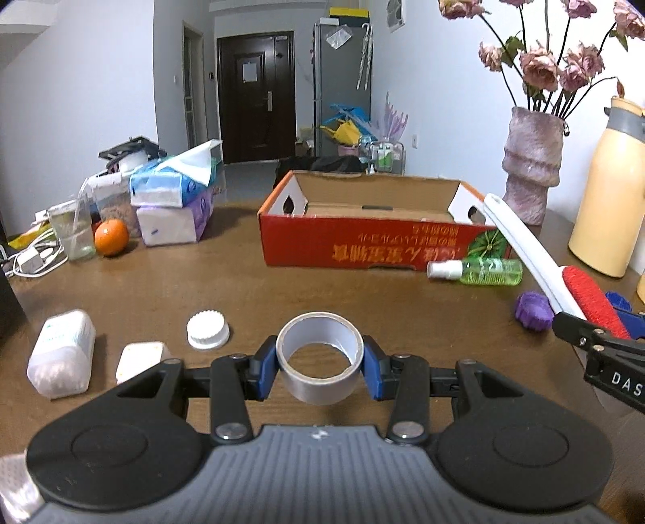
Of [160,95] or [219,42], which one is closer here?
[160,95]

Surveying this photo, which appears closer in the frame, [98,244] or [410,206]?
[98,244]

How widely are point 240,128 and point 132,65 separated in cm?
245.9

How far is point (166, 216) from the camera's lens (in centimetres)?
41.8

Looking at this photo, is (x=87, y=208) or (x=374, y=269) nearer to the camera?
(x=374, y=269)

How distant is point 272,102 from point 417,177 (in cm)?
433.8

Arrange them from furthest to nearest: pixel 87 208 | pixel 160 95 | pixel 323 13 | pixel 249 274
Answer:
pixel 323 13, pixel 160 95, pixel 87 208, pixel 249 274

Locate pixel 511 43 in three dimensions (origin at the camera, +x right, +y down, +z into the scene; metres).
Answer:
(0.308, -0.365, 0.310)

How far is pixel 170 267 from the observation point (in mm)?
386

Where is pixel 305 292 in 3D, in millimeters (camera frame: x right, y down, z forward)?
(-18, 26, 336)

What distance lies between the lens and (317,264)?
37.6 centimetres

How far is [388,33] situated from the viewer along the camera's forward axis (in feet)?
6.10

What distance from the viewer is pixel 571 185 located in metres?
0.59

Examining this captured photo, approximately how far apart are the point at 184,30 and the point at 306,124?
2.38 meters

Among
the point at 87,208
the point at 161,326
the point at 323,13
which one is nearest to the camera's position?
the point at 161,326

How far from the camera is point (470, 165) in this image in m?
1.17

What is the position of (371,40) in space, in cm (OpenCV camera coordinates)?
(48.3, -222.2, 228.4)

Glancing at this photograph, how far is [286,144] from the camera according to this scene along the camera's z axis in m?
4.42

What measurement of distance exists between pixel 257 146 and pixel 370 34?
2603mm

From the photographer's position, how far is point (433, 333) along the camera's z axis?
27.5cm

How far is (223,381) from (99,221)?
56.0cm

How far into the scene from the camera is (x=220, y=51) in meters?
3.49

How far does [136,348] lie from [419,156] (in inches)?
73.26
